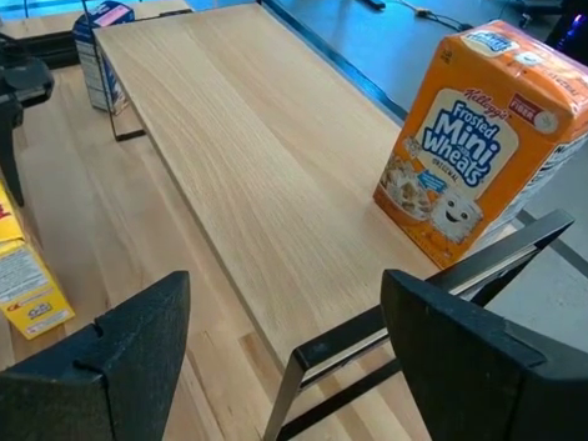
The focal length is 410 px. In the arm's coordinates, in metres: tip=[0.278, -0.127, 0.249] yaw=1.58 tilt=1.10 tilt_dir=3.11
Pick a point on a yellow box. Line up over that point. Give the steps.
Yellow box: pixel (1, 259)
Going straight down, the gripper lands at: (257, 415)
Gap right in the image ≈ -0.175 m
Gap up in the image ≈ 0.106 m
Image right, in the arm's axes = (cos(yaw), sin(yaw)) = (cos(1.58), sin(1.58)) = (-0.009, 1.000)
Image up, in the arm's axes = (-sin(yaw), cos(yaw)) = (-1.000, -0.009)
Move = gap right × image right + gap up × image up = -0.175 × (-0.009, 1.000) + 0.106 × (-1.000, -0.009) = (-0.104, -0.176) m
Goal = tip + move = (0.278, -0.127) + (-0.104, -0.176) = (0.174, -0.303) m
Distance to move = √((-0.104)² + (-0.176)²) = 0.204 m
Lined up to begin with (within 0.02 m)? 0.204 ≥ 0.02, so no
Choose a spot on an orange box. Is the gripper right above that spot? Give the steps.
Orange box: pixel (512, 104)
Going straight down, the gripper lands at: (257, 415)
Gap right in the image ≈ 0.108 m
Gap up in the image ≈ 0.101 m
Image right, in the arm's axes = (cos(yaw), sin(yaw)) = (cos(1.58), sin(1.58)) = (-0.009, 1.000)
Image up, in the arm's axes = (-sin(yaw), cos(yaw)) = (-1.000, -0.009)
Move = gap right × image right + gap up × image up = 0.108 × (-0.009, 1.000) + 0.101 × (-1.000, -0.009) = (-0.102, 0.107) m
Goal = tip + move = (0.278, -0.127) + (-0.102, 0.107) = (0.176, -0.020) m
Distance to move = √((-0.102)² + 0.107²) = 0.148 m
Lined up (within 0.02 m)? 0.148 ≥ 0.02, so no
